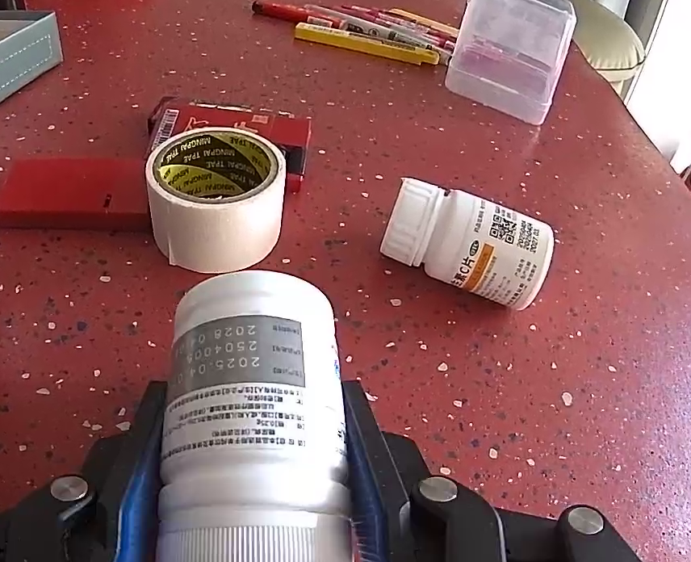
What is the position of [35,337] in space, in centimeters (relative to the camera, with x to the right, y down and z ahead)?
(-9.7, 1.9, 13.5)

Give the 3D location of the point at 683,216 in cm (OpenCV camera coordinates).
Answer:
(21.6, -3.7, 26.0)

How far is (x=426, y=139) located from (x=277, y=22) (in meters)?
0.178

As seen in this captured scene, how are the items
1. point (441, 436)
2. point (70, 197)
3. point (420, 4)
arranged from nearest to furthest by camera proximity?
1. point (441, 436)
2. point (70, 197)
3. point (420, 4)

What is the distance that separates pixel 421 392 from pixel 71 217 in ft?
0.451

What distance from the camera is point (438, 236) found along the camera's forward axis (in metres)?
0.162

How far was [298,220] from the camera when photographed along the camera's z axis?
0.192 metres

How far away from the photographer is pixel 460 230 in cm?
16.0

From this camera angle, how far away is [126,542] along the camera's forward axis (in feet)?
0.218

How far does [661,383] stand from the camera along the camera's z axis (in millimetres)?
171

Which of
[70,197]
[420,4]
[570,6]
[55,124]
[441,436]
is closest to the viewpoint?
[441,436]

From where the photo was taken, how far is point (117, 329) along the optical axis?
5.68 inches

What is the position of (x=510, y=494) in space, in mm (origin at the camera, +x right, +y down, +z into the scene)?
(51, 62, 132)

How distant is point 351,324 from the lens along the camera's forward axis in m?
0.164

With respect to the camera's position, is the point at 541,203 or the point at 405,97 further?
the point at 405,97

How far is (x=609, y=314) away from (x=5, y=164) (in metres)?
0.276

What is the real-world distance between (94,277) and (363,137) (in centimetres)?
14.6

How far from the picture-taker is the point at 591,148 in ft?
0.950

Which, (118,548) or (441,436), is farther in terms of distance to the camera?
(441,436)

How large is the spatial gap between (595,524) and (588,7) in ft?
3.680

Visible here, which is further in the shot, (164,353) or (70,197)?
(70,197)

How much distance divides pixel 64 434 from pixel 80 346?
1.19 inches

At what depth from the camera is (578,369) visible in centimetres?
16.9
